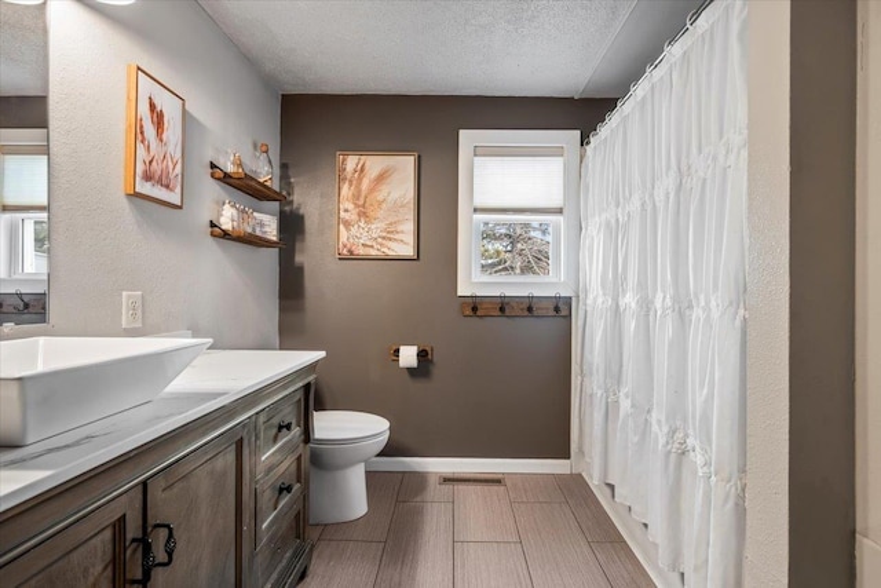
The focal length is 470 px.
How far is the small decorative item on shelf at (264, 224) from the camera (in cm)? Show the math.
Opposite edges: (265, 213), (265, 238)
Real span ≈ 13.2 cm
Apparent span = 238 - 213 = 25 px
Distance = focal length · real span / apparent span = 470 · 13.2 / 25 = 248.2 cm
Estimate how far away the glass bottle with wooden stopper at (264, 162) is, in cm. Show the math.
Opposite edges: (264, 142), (267, 186)
Real span ≈ 23.4 cm
Apparent span = √((267 - 264)² + (186 - 142)²) = 44 px
Distance = focal length · real span / apparent span = 470 · 23.4 / 44 = 250.0 cm
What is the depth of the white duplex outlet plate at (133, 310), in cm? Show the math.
Opposite edges: (132, 291), (131, 328)
Real span ≈ 12.6 cm
Apparent span = √((132 - 131)² + (328 - 291)²) = 37 px
Distance = focal length · real span / apparent span = 470 · 12.6 / 37 = 160.1 cm
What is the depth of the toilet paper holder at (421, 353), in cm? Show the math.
Opposite edges: (389, 353), (433, 353)
Real span ≈ 27.1 cm
Apparent span = 433 - 389 = 44 px
Distance = focal length · real span / apparent span = 470 · 27.1 / 44 = 289.5 cm
